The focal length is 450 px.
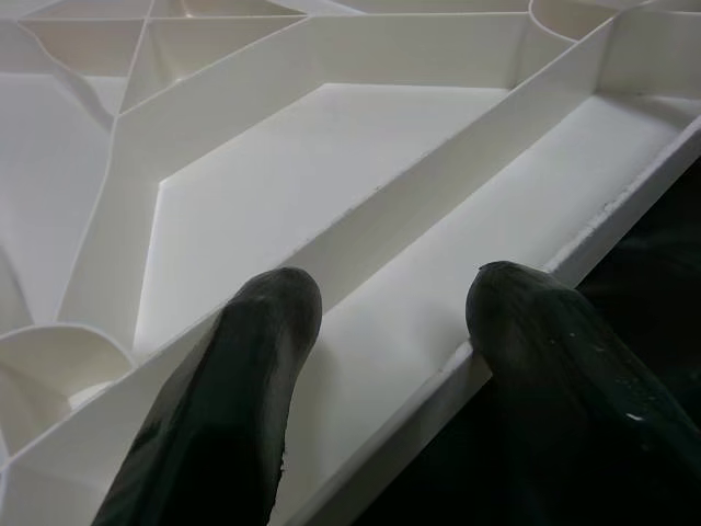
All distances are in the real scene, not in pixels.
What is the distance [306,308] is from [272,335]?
0.069ft

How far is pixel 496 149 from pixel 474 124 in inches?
0.61

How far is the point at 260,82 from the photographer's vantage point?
0.692 feet

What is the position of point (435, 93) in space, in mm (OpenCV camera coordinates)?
(38, -80, 212)

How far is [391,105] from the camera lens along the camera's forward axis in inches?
8.35

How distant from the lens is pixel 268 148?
0.204 metres

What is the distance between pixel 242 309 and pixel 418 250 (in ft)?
0.302

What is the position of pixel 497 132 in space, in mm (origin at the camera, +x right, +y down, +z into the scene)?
(53, -48, 166)

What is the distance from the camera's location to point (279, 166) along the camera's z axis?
0.197 metres

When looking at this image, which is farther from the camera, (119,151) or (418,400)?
(119,151)

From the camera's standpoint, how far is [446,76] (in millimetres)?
211

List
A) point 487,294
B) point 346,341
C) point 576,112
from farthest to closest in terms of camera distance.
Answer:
point 576,112
point 346,341
point 487,294

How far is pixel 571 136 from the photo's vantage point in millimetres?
181

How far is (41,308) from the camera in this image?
0.487ft

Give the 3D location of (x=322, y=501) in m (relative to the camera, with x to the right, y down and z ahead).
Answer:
(-0.006, 0.045, 0.083)

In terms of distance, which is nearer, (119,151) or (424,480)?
(424,480)

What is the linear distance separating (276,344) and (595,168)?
0.148 meters

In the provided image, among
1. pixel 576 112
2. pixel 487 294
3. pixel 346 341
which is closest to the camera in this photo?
pixel 487 294

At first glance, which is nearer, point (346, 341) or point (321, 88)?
point (346, 341)

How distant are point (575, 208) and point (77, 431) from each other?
157mm

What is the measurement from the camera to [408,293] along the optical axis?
5.64 inches

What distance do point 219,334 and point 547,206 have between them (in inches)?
5.17

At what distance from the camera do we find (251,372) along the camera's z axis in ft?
0.203
